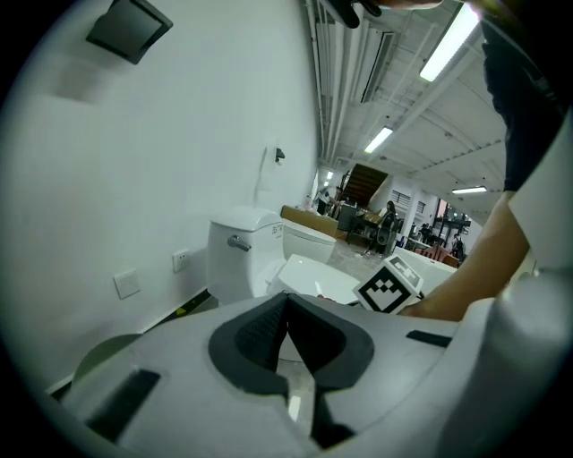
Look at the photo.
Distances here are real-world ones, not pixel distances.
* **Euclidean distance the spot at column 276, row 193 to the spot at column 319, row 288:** 48.2 inches.
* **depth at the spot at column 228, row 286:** 17.2 inches.
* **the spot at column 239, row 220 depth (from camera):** 16.4 inches.
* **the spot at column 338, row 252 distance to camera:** 107.1 inches.
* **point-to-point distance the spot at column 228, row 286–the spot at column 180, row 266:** 11.4 inches.
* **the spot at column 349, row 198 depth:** 178.8 inches.
